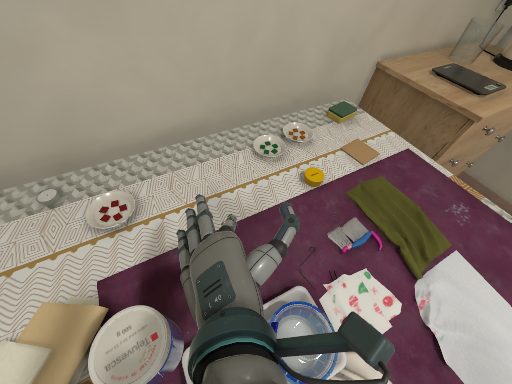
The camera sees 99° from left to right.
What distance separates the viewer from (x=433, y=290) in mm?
442

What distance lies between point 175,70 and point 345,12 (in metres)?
0.572

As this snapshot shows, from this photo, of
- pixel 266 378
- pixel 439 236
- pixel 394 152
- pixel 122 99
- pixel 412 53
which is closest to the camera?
pixel 266 378

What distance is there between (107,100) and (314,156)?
580 millimetres

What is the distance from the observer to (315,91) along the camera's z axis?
892 mm

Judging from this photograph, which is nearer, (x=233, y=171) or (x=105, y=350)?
(x=105, y=350)

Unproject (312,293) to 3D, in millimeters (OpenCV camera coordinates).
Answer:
(109, 196, 424)

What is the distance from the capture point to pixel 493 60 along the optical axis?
1033 millimetres

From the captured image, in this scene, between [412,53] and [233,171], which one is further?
[412,53]

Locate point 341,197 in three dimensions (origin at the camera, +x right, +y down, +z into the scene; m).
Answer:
(0.224, 0.014, 0.577)

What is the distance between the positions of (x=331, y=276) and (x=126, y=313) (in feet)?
1.171

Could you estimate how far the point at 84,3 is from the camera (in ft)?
1.386

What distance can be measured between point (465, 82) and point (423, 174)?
1.615ft

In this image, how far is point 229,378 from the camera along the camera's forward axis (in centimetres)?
12.3

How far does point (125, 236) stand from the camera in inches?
18.58

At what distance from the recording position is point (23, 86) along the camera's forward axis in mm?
464

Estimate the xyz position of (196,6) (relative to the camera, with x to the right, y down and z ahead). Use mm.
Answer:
(-137, -429, 509)

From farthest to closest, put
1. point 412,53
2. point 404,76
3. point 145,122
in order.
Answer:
1. point 412,53
2. point 404,76
3. point 145,122

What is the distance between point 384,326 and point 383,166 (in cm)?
44.2

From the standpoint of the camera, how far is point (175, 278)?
1.390ft

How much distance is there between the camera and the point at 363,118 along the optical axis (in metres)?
0.822

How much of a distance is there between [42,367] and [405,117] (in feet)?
4.136

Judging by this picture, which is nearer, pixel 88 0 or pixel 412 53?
pixel 88 0
